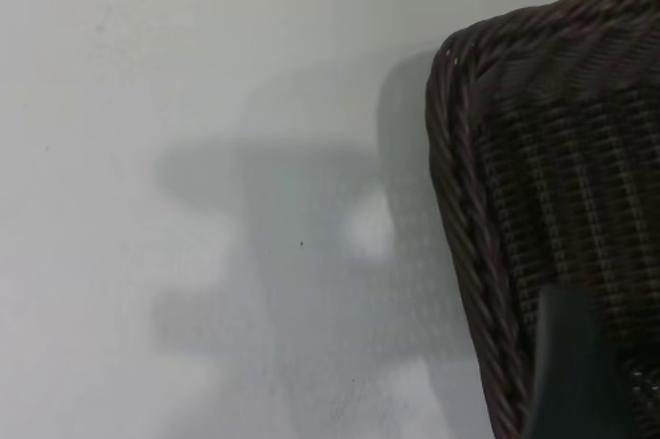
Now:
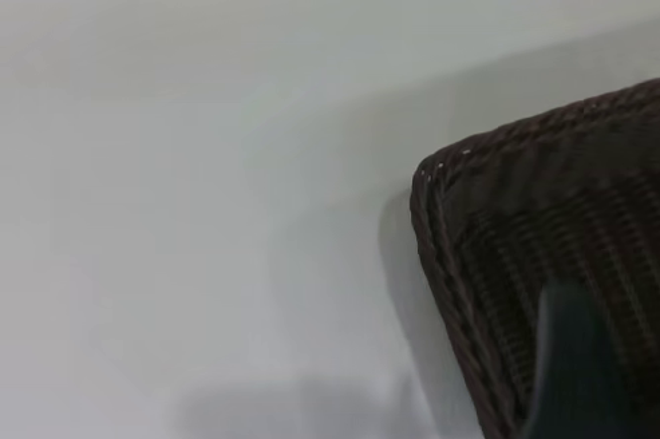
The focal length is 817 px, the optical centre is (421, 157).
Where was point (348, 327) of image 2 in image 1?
[329, 220]
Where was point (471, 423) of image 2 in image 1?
[465, 347]
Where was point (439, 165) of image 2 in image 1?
[471, 44]
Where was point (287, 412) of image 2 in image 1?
[245, 315]
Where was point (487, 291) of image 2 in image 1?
[505, 196]
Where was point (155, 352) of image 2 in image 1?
[86, 228]
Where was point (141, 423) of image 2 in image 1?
[64, 312]
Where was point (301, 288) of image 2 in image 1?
[275, 167]
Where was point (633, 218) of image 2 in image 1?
out of view
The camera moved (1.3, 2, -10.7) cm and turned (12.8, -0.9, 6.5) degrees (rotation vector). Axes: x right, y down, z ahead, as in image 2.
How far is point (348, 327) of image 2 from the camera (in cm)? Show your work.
Match in image 1: (329, 220)
Lens distortion: small
Without the rotation = (329, 220) rotated by (-12.8, 0.9, -6.5) degrees = (357, 419)
Disparity in y = 419 - 327 = 92 px
Pixels from centre = 419 - 157 = 262 px
Depth = (focal length * move down - pixels from centre * move ahead) / disparity = (817 * 2 - 262 * (-10.7)) / 92 = (1634 - (-2803.4)) / 92 = 4437.4 / 92 = 48.2 cm
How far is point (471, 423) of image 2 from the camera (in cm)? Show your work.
Match in image 1: (465, 347)
Lens distortion: small
Without the rotation = (465, 347) rotated by (-12.8, 0.9, -6.5) degrees = (516, 546)
Disparity in y = 546 - 423 = 123 px
Pixels from centre = 546 - 157 = 389 px
Depth = (focal length * move down - pixels from centre * move ahead) / disparity = (817 * 2 - 389 * (-10.7)) / 123 = (1634 - (-4162.3)) / 123 = 5796.3 / 123 = 47.1 cm
